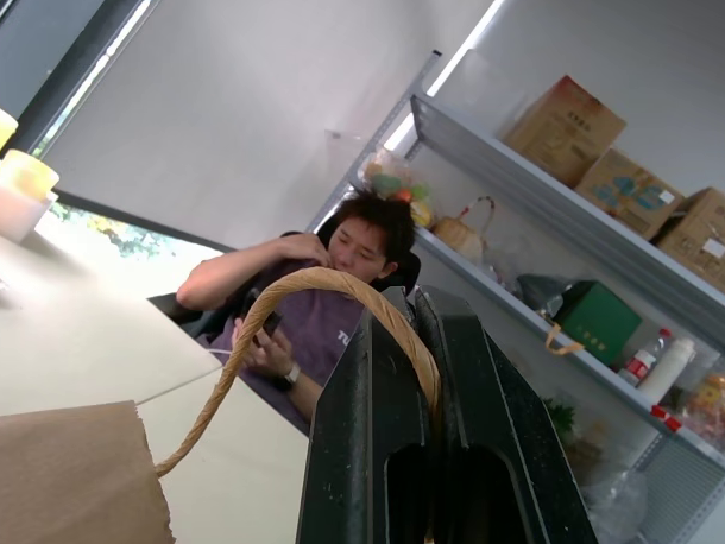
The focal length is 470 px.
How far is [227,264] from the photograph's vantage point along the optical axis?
1.070 meters

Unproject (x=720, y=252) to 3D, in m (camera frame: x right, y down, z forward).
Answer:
(1.073, -0.059, 1.386)

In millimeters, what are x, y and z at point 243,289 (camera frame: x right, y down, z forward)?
(-280, 40, 1103)

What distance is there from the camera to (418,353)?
6.8 cm

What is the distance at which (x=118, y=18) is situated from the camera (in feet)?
2.814

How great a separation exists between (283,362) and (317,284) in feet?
2.954

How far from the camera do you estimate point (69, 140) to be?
2.961ft

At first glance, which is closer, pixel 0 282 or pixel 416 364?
pixel 416 364

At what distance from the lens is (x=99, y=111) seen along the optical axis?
0.922 metres

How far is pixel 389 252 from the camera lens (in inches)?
44.87

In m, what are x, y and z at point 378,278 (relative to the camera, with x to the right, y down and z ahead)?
(0.044, 0.017, 1.307)

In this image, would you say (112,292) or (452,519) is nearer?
(452,519)

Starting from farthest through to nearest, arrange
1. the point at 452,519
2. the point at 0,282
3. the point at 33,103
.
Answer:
1. the point at 33,103
2. the point at 0,282
3. the point at 452,519

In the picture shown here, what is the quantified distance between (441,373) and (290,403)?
38.42 inches

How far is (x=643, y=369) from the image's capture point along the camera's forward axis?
56.13 inches

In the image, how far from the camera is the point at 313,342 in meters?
1.071

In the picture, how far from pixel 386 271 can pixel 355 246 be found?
0.381ft

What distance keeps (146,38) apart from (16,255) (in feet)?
1.891

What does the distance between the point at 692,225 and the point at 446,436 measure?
1679 millimetres

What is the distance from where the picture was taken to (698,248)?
55.02 inches

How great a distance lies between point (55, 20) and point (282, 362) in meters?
0.750

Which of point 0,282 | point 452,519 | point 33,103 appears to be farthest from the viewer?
point 33,103

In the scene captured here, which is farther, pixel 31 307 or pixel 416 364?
pixel 31 307
